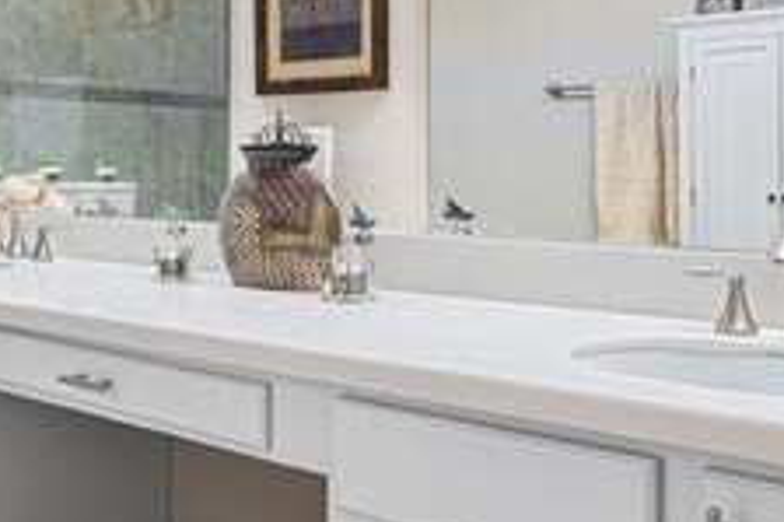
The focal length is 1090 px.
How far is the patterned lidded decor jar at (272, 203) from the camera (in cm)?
183.2
